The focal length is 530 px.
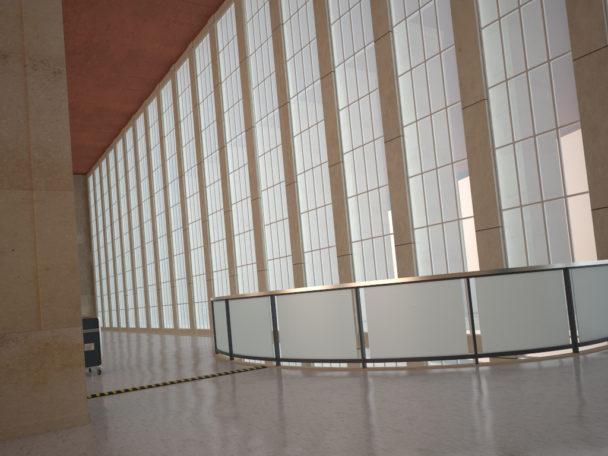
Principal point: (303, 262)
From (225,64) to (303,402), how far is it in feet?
79.5

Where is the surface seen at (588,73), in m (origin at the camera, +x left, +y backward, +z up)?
(-6.44, -11.88, 4.28)

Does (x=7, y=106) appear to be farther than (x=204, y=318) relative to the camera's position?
No

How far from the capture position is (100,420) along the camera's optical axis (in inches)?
314

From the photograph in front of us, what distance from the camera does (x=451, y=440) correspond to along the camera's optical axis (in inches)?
213

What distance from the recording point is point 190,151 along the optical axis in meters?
32.9

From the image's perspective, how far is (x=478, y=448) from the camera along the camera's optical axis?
199 inches

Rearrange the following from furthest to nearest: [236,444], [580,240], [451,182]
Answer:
1. [451,182]
2. [580,240]
3. [236,444]

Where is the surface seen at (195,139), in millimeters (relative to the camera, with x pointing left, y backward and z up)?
(6605, -31851, 7469)

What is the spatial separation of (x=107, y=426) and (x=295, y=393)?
2.92m

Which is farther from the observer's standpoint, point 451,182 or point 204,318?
point 204,318

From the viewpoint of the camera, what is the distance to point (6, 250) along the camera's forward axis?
752 cm

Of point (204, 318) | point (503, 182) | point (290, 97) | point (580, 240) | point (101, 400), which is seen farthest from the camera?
point (204, 318)

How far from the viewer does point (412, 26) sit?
16554 millimetres

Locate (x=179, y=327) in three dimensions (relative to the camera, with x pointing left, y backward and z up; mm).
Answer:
(8534, -36048, -4460)

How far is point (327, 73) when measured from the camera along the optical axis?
2023 centimetres

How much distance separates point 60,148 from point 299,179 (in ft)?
49.2

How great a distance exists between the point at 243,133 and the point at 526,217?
16.7 meters

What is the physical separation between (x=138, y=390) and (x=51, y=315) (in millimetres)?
3398

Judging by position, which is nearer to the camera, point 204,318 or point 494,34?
point 494,34

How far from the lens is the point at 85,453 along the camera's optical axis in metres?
6.15

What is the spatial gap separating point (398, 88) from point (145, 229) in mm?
29484

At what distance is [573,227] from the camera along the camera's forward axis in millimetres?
12481
